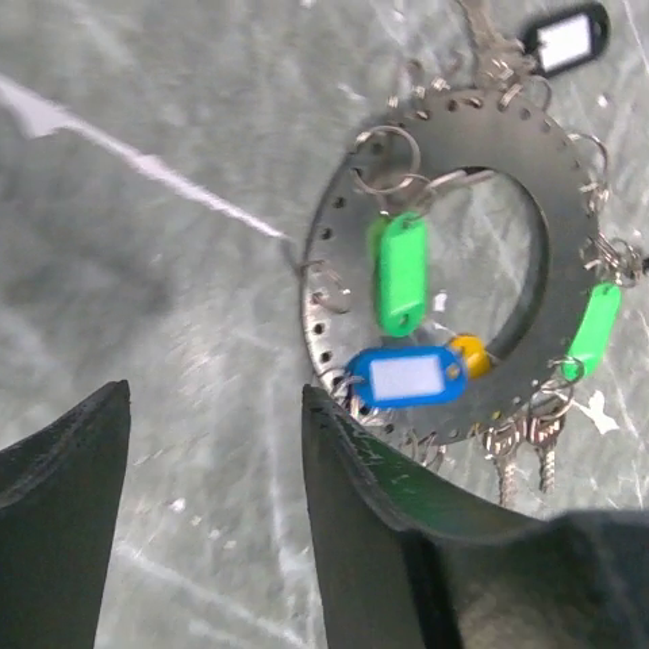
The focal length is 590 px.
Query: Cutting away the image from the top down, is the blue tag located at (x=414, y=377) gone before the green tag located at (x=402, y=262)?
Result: no
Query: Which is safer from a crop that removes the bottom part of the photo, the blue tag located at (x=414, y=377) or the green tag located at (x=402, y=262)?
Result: the green tag
